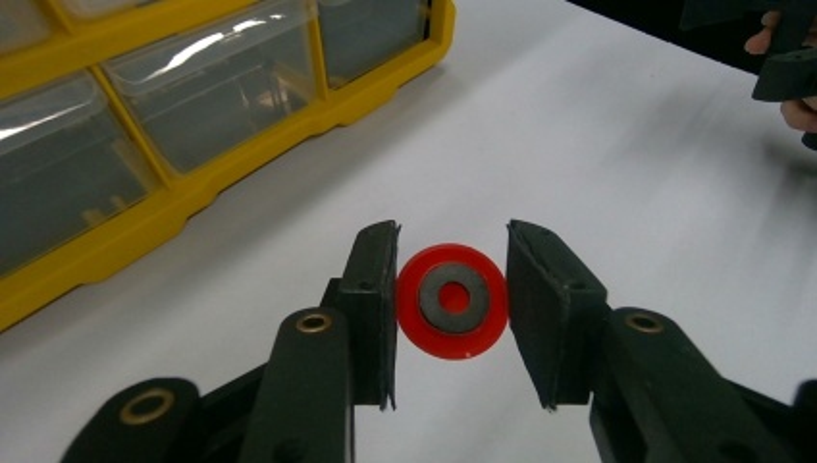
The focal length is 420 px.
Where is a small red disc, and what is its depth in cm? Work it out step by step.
Location: (455, 346)
Edge pixels: (451, 244), (451, 357)
Apparent size = 357 − 244 = 113 px
Actual size ≈ 2.4 cm
Depth = focal length × actual size ÷ apparent size = 420 × 2.4 ÷ 113 = 8.9 cm
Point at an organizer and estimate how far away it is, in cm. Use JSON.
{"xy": [162, 91], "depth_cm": 21.4}
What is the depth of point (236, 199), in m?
0.28
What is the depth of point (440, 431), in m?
0.20
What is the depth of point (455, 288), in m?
0.09
